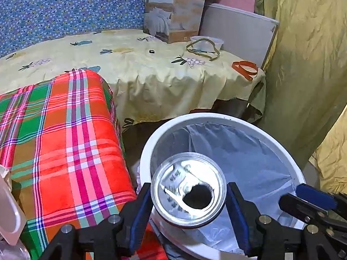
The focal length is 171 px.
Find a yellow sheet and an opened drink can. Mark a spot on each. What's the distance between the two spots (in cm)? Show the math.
Yellow sheet: pixel (142, 71), depth ≈ 54.6 cm
Opened drink can: pixel (188, 190), depth ≈ 10.0 cm
Offset in the image plane ≈ 32.4 cm
Depth offset = 54.6 - 10.0 = 44.6 cm
Distance = sqrt(offset in the image plane^2 + depth offset^2) = sqrt(32.4^2 + 44.6^2) = 55.1 cm
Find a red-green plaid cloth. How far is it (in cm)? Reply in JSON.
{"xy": [67, 140], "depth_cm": 18.4}
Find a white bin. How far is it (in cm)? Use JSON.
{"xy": [288, 157], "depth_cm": 25.3}
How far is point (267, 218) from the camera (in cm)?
7.4
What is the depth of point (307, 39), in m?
0.598
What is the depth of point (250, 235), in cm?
6.6
